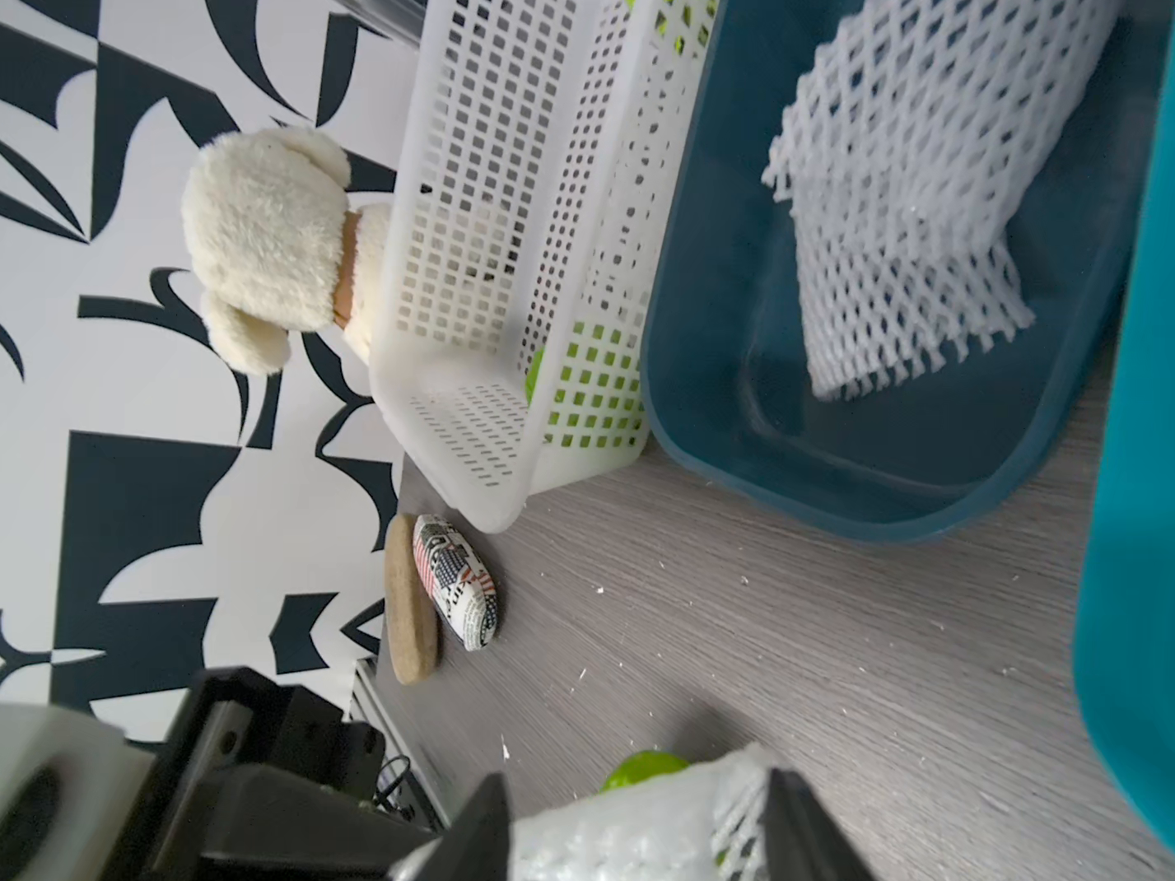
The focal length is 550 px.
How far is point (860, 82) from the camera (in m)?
0.185
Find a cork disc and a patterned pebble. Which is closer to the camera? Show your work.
Cork disc: pixel (411, 612), depth ≈ 54.1 cm
Patterned pebble: pixel (457, 589), depth ≈ 45.6 cm
Comparison: 45.6 < 54.1
Answer: patterned pebble
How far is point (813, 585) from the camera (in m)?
0.259
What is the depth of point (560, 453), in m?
0.275
